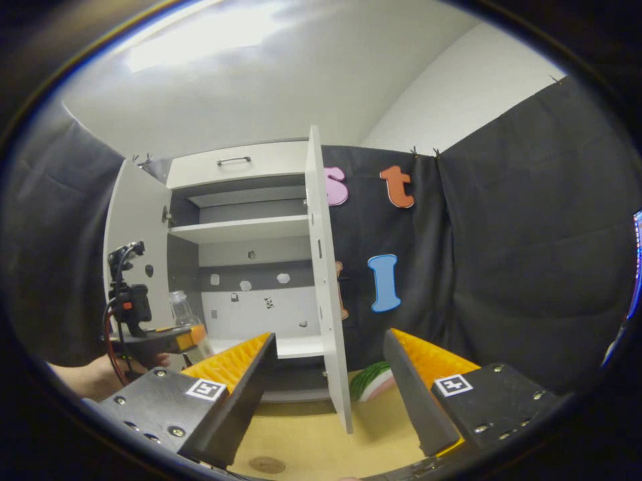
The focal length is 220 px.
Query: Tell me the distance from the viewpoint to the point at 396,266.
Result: approximately 994 mm
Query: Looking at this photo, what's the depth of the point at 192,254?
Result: approximately 735 mm
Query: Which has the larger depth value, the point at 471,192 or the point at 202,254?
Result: the point at 471,192
